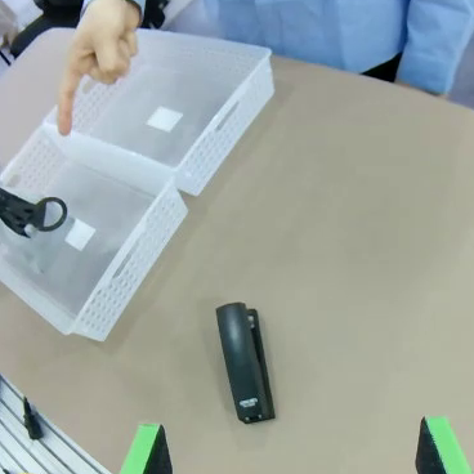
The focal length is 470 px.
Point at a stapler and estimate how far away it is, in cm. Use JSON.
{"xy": [244, 363], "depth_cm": 43.9}
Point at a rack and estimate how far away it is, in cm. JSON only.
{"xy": [119, 258], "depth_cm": 47.7}
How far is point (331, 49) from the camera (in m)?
0.614
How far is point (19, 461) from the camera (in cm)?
64.6
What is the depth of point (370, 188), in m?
0.527
